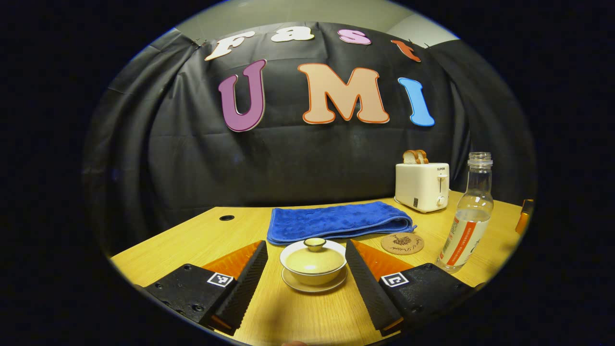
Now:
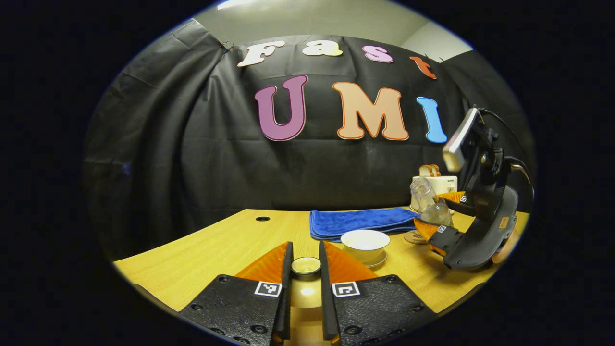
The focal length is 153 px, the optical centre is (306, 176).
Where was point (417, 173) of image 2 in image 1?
[401, 160]
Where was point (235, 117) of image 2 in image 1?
[199, 112]
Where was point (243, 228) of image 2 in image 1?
[202, 230]
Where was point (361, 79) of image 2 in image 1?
[332, 60]
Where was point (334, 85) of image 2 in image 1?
[300, 67]
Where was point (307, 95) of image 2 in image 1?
[268, 80]
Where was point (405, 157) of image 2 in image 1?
[386, 143]
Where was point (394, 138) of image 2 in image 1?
[372, 120]
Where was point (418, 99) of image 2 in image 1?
[399, 79]
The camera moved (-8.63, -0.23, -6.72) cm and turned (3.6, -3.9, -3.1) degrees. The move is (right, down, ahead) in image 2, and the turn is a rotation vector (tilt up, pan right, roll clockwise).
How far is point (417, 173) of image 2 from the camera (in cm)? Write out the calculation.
Same point in image 1: (401, 160)
Lens distortion: too large to triangulate
Depth: about 57.7 cm
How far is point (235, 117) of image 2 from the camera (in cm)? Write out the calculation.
Same point in image 1: (199, 112)
Lens distortion: too large to triangulate
Depth: about 62.6 cm
